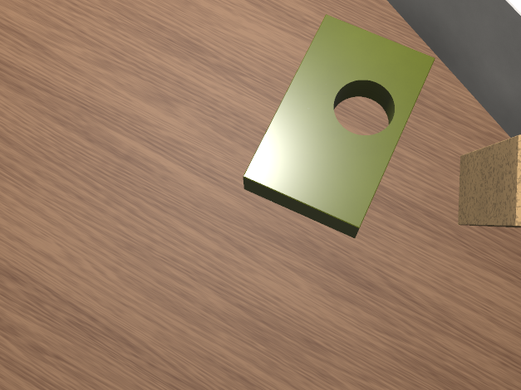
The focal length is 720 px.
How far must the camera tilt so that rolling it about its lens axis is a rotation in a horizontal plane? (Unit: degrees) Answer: 18
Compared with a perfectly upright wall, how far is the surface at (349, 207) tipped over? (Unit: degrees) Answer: 90
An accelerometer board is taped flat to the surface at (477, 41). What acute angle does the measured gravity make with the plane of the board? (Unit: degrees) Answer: 0
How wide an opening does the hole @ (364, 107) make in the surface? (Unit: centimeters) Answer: 4.2
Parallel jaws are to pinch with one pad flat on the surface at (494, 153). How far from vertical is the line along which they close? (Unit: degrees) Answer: 90
